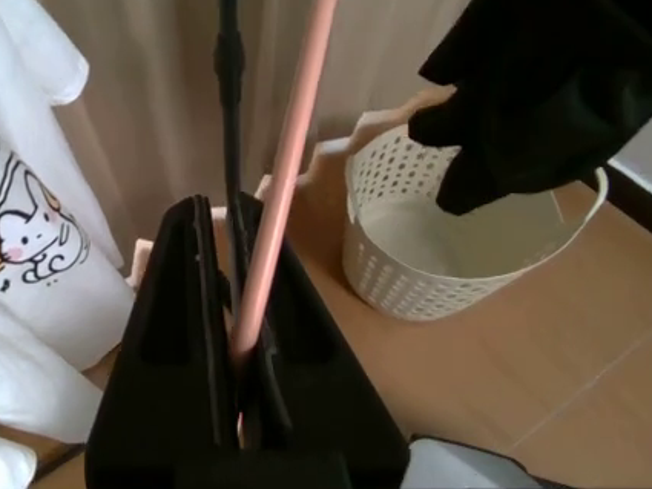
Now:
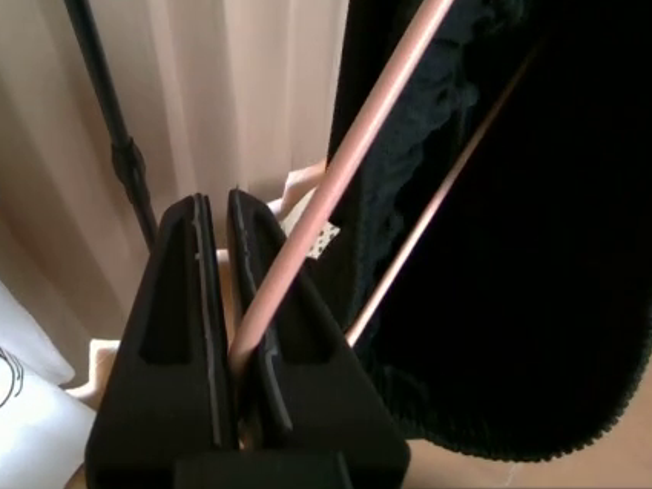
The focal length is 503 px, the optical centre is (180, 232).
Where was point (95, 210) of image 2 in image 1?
[172, 110]
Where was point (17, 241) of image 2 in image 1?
[93, 126]
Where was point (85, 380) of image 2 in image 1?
[129, 274]
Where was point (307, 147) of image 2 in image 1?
[391, 88]
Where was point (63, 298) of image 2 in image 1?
[123, 192]
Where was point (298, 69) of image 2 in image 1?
[405, 0]
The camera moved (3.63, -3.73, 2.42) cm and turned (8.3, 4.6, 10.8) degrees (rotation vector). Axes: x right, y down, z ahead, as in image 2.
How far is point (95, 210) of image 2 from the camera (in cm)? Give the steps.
Same point in image 1: (172, 110)
Lens distortion: small
Without the rotation = (172, 110) rotated by (-8.3, -4.6, -10.8) degrees = (117, 191)
Parallax in x = 117 − 95 = 22 px
Pixels from centre = 117 − 180 = -63 px
Depth = (focal length × move right − pixels from centre × move ahead) / parallax = (503 × 3.63 − (-63) × 2.42) / 22 = (1825.89 − (-152.46)) / 22 = 1978.35 / 22 = 89.9 cm
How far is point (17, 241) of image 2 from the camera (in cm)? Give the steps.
Same point in image 1: (93, 126)
Lens distortion: small
Without the rotation = (93, 126) rotated by (-8.3, -4.6, -10.8) degrees = (41, 221)
Parallax in x = 41 − 17 = 24 px
Pixels from centre = 41 − 180 = -139 px
Depth = (focal length × move right − pixels from centre × move ahead) / parallax = (503 × 3.63 − (-139) × 2.42) / 24 = (1825.89 − (-336.38)) / 24 = 2162.27 / 24 = 90.1 cm
